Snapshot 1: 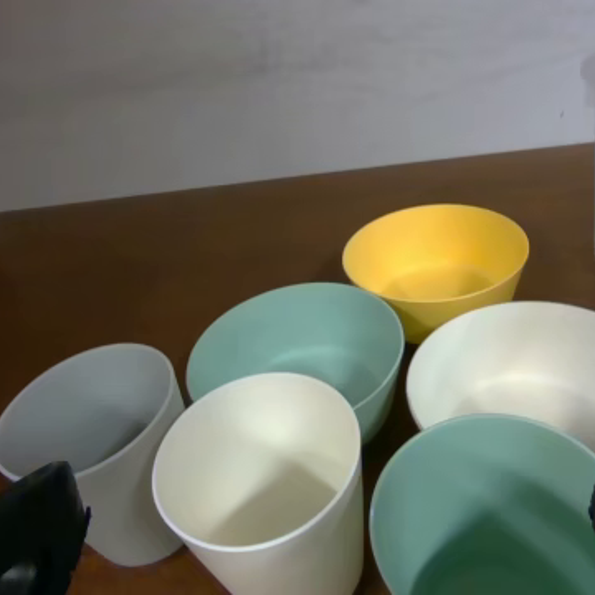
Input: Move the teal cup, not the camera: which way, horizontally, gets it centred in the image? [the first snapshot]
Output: left
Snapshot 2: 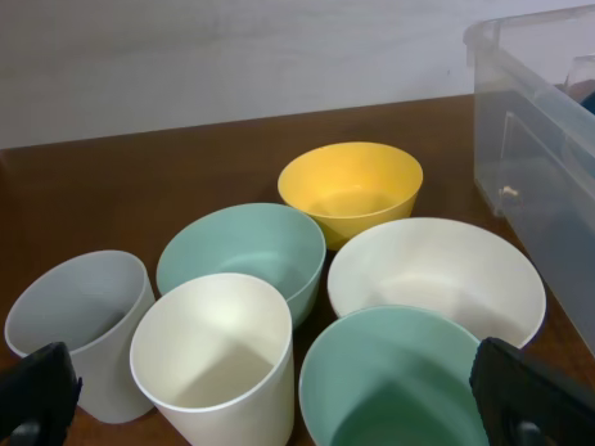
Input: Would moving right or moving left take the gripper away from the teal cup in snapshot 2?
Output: left
